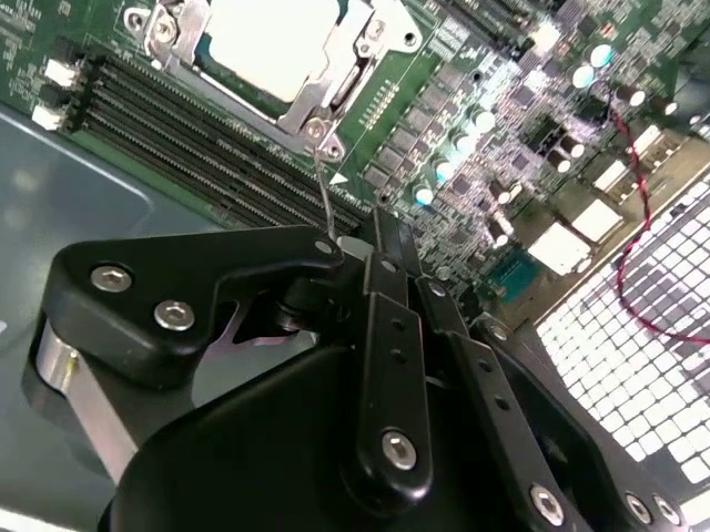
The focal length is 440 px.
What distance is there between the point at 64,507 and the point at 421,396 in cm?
8.4

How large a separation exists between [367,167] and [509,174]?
2.60 inches

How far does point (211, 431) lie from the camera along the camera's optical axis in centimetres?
6.3

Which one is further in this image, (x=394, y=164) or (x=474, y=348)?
(x=394, y=164)

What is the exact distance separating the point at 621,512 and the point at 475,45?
0.165 metres

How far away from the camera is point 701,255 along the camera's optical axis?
5.88 inches

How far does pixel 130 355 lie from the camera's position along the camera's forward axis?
2.74 inches

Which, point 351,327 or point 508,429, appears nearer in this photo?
point 508,429

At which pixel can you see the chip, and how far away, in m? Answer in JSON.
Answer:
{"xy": [270, 42], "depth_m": 0.169}

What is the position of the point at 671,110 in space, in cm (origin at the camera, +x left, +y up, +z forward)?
(-12.9, 6.2, 17.6)

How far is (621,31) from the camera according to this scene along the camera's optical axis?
0.174m

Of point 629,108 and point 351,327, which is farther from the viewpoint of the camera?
point 629,108

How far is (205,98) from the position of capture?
186 millimetres

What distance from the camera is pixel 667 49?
177 millimetres

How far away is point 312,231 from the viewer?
11.9 cm

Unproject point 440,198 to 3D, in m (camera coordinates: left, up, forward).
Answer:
(-0.042, 0.030, 0.210)

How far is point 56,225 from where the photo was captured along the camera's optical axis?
0.526 ft

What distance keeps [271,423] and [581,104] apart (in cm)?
18.8
